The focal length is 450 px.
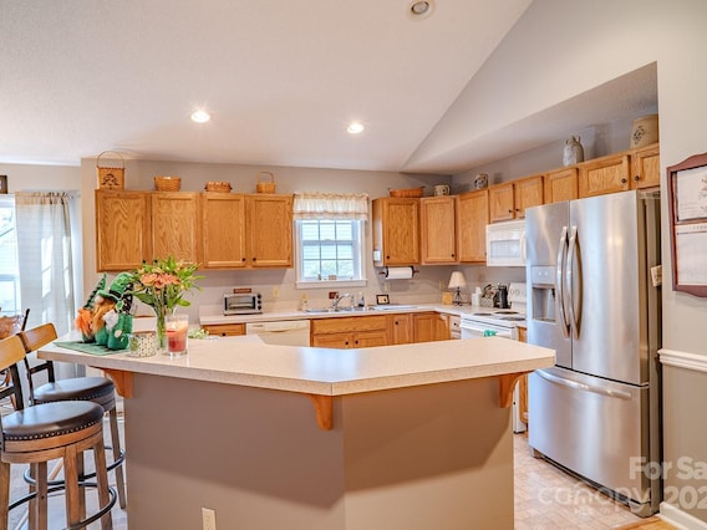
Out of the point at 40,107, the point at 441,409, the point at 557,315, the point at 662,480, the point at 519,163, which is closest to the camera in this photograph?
the point at 441,409

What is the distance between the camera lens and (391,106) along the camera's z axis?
4230mm

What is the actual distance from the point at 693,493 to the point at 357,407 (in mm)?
2038

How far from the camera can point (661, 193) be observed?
2540mm

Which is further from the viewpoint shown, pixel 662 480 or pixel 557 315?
pixel 557 315

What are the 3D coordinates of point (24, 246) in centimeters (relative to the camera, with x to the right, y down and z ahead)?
(-340, -19, 473)

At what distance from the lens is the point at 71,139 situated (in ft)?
13.8

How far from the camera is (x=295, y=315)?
4720mm

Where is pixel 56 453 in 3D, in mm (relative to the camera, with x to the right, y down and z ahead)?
(-1313, 834, 2022)

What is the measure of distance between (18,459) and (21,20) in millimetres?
2675

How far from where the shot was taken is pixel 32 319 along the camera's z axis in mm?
4766

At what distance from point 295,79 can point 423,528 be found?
10.9 feet

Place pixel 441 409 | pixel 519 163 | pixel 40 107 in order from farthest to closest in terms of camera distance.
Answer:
pixel 519 163, pixel 40 107, pixel 441 409

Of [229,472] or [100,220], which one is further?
[100,220]

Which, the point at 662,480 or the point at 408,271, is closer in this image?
the point at 662,480

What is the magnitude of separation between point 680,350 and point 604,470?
906 millimetres

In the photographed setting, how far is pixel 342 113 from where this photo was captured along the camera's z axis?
14.0 feet

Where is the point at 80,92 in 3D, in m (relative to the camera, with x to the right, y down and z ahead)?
(-2.15, -1.36, 3.59)

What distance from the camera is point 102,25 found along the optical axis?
3027 millimetres

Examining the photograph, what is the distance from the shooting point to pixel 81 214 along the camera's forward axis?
4.73m

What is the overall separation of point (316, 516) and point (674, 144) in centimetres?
260

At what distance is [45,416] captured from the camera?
2.07 meters

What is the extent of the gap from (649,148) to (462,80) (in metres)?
1.72
